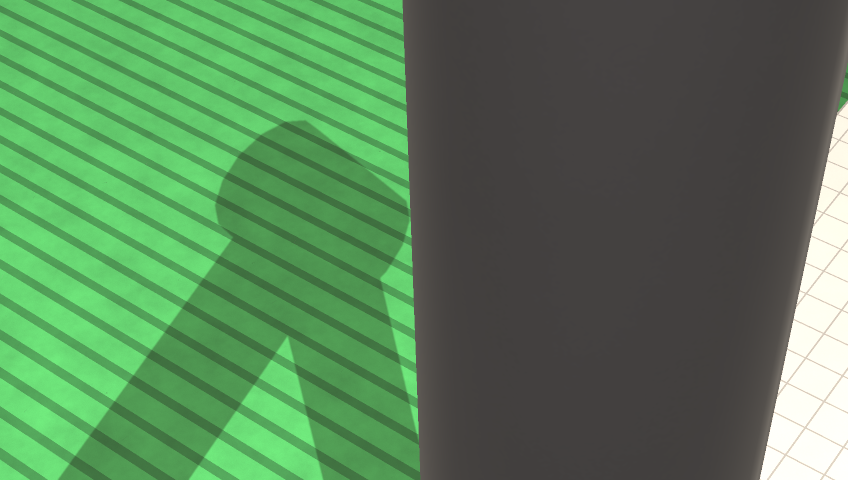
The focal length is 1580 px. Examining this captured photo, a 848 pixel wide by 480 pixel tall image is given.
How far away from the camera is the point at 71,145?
2.205 metres

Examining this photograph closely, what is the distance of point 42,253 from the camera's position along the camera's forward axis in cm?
205.4

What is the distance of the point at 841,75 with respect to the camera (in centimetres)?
17.6

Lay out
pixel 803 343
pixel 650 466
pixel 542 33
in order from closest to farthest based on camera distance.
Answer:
pixel 542 33
pixel 650 466
pixel 803 343

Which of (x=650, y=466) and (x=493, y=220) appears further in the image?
(x=650, y=466)

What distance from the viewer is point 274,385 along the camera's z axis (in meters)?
1.886

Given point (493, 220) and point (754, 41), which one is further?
point (493, 220)

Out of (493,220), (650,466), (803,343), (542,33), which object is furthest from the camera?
(803,343)

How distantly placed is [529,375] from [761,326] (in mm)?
29

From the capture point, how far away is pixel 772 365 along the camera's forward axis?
19.9 cm

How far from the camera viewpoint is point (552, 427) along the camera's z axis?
195 mm

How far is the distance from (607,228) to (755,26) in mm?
29

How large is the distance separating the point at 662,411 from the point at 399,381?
1.702 m

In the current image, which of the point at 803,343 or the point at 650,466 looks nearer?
the point at 650,466

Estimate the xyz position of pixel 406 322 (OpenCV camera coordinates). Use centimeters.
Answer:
(-2.2, 10.2, 195.4)

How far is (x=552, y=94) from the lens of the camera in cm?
15.8

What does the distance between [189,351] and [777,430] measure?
127.6 centimetres

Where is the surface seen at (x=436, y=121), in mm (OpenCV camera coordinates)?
(1, -13, 174)

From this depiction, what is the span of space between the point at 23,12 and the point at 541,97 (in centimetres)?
238.1

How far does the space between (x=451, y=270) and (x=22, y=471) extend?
5.577 ft

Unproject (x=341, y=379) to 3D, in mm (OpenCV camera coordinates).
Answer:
(-99, 167, 1890)

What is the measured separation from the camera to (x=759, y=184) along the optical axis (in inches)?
6.67

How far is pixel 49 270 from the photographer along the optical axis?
2031mm
